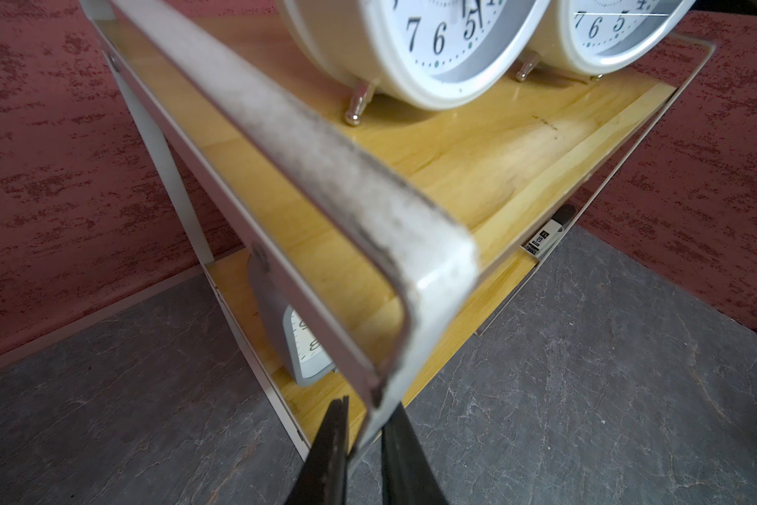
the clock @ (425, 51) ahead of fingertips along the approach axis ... 4.3 cm.
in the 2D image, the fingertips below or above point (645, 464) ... Above.
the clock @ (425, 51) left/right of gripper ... Right.
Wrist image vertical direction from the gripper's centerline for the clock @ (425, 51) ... Up.
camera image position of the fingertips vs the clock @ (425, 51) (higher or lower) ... Lower.
